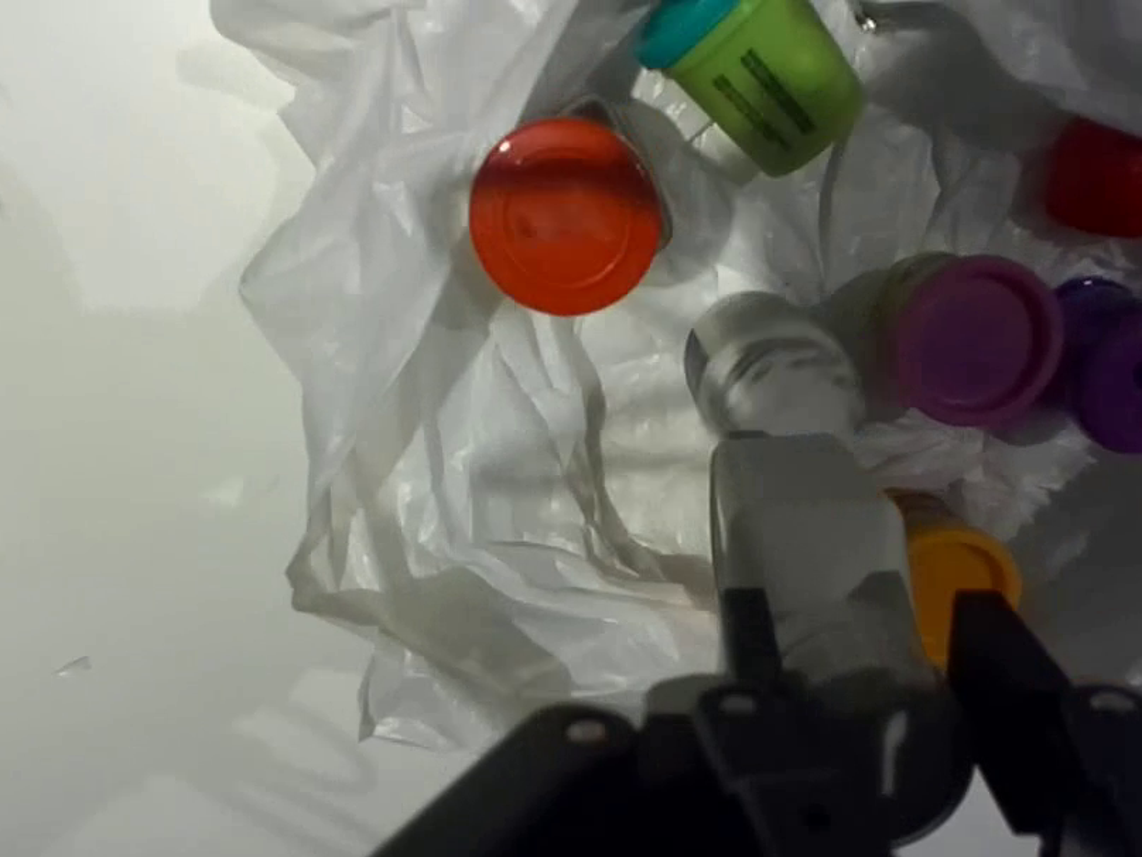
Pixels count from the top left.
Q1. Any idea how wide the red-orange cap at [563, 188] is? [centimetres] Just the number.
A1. 4.2

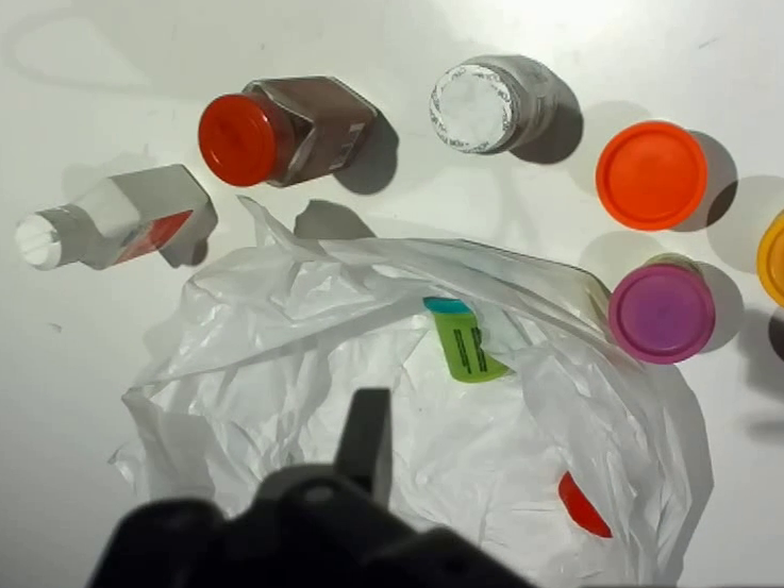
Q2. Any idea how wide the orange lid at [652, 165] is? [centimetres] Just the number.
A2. 5.1

